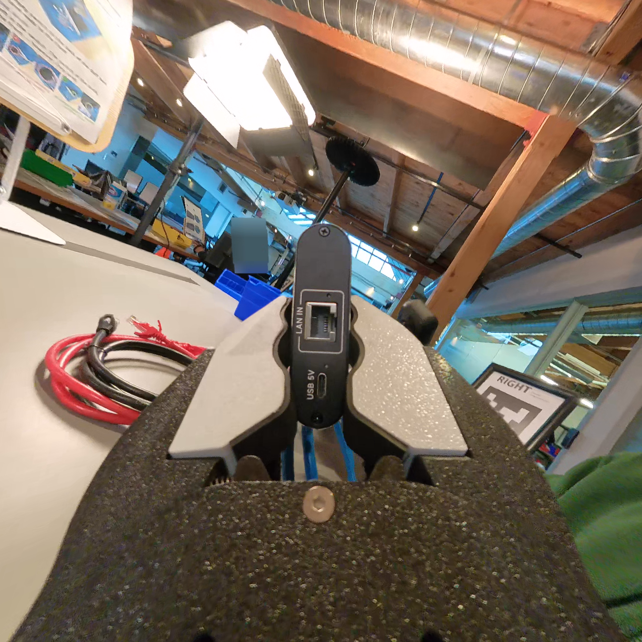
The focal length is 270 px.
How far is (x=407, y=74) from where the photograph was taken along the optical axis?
6.814 ft

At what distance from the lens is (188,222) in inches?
112.44

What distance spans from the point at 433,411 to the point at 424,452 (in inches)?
0.51

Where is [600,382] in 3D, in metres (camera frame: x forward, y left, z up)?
(3.828, -3.975, -0.872)

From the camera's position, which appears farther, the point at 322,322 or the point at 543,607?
the point at 322,322

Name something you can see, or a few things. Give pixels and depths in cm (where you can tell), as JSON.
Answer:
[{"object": "blue cord", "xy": [309, 451]}, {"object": "green sleeve", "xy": [604, 514], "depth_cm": 31.4}, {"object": "grey table", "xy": [69, 285], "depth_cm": 31.8}, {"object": "blue bin", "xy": [250, 295], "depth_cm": 64.7}, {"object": "switch", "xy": [321, 323], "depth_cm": 10.1}, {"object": "black cord", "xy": [102, 368]}]

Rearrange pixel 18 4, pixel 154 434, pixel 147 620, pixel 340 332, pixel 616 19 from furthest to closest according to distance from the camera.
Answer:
1. pixel 616 19
2. pixel 18 4
3. pixel 340 332
4. pixel 154 434
5. pixel 147 620

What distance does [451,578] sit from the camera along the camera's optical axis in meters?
0.041

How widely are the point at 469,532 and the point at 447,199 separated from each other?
16.391 feet

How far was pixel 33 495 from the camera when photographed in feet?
0.388

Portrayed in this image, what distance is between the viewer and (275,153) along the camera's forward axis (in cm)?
82.4

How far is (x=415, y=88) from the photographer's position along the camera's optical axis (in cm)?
213.0

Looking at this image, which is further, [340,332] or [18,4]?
[18,4]

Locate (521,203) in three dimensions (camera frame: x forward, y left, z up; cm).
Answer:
(178.4, -132.5, 78.0)

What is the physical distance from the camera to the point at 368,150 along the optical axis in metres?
3.931

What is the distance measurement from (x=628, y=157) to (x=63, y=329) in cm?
255.7

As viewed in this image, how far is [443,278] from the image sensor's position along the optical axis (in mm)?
1902

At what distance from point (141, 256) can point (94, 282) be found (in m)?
0.365
